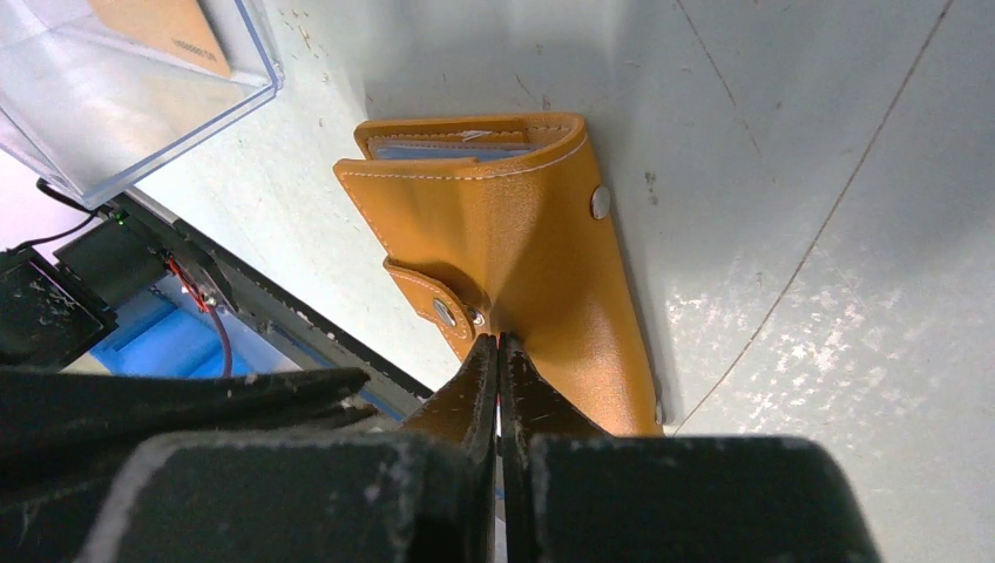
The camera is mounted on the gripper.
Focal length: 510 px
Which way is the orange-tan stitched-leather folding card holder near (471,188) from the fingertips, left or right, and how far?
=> It comes to 0.006 meters left.
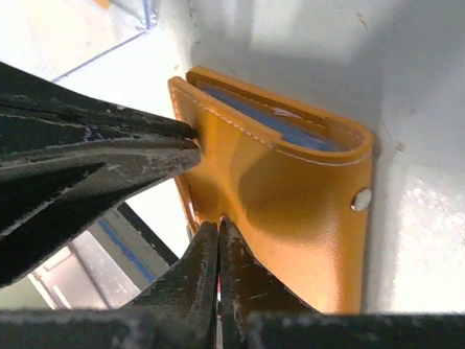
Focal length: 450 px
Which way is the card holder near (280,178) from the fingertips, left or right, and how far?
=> It comes to 0.017 meters right.
